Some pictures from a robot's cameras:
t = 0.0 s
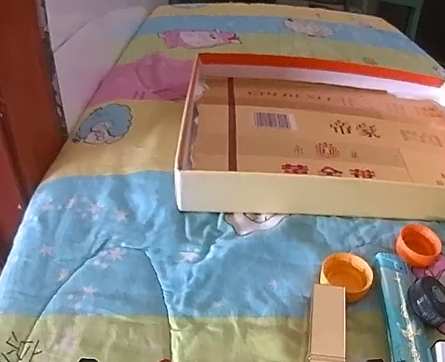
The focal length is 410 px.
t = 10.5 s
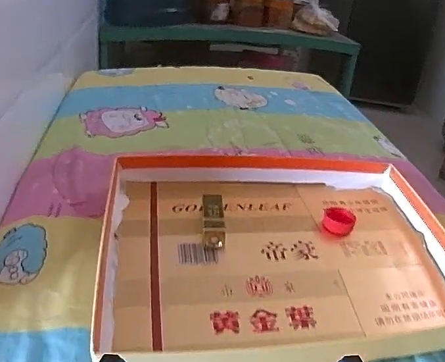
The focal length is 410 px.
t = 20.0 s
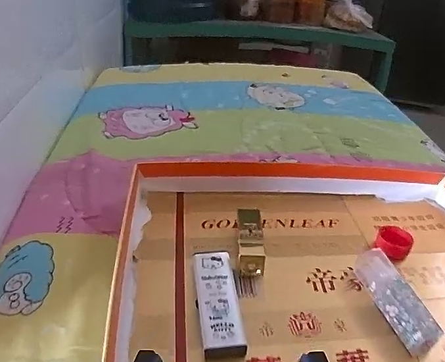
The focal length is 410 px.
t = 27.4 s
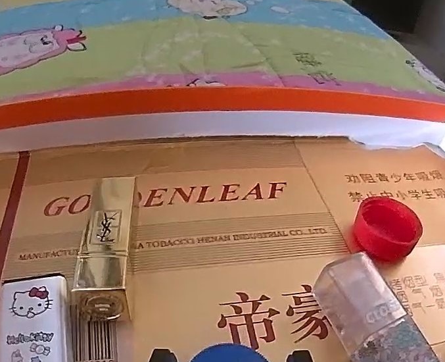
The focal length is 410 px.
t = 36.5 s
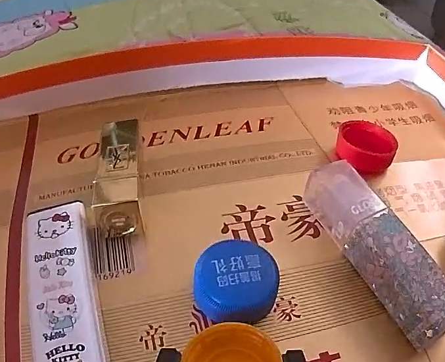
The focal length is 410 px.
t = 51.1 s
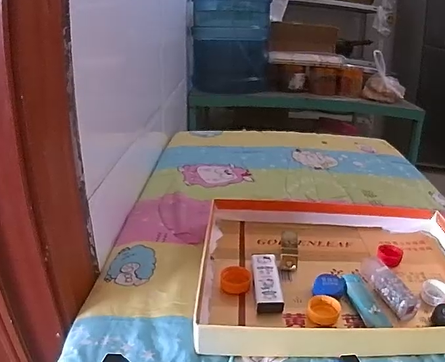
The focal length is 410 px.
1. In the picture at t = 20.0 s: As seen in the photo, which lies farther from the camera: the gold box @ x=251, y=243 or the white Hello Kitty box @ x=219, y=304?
the gold box
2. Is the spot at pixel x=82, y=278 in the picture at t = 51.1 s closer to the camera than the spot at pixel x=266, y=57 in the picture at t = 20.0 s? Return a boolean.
true
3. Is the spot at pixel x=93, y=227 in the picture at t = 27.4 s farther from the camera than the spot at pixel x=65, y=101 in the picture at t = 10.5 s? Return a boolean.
false
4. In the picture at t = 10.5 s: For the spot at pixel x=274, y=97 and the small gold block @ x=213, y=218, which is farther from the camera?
the spot at pixel x=274, y=97
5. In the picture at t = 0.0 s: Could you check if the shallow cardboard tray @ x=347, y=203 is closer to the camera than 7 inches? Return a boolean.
false
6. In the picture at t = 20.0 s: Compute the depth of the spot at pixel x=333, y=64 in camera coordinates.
97.0 inches
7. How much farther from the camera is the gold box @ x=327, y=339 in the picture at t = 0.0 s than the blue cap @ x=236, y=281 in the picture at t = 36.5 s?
1.8 inches
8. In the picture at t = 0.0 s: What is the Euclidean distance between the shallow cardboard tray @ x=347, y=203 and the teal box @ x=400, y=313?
3.5 inches
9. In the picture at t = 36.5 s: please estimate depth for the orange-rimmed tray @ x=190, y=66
9.0 inches
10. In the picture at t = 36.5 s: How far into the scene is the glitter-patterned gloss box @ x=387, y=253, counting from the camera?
5.2 inches
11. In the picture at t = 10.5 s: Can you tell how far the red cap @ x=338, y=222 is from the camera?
14.7 inches
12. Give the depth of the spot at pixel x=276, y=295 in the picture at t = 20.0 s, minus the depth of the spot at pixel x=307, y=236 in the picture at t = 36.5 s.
3.8 inches
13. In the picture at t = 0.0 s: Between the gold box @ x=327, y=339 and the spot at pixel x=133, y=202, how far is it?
6.4 inches
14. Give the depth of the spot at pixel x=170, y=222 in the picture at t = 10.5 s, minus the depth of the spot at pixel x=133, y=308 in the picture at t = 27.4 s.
8.7 inches
